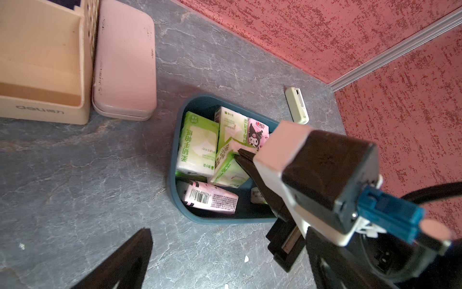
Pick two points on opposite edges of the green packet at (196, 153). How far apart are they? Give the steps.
Actual size ≈ 7.4 cm
Opposite edges: (194, 175), (202, 117)
Apparent size = √((202 − 194)² + (175 − 117)²) = 59 px
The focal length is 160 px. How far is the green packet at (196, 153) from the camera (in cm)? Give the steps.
Depth = focal length × actual size / apparent size = 160 × 7.4 / 59 = 20.1 cm
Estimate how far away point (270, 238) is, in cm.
16.6
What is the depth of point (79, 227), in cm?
17.1
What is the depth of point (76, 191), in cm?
17.7
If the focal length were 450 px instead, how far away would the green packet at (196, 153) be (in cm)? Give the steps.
Depth = focal length × actual size / apparent size = 450 × 7.4 / 59 = 56.4 cm
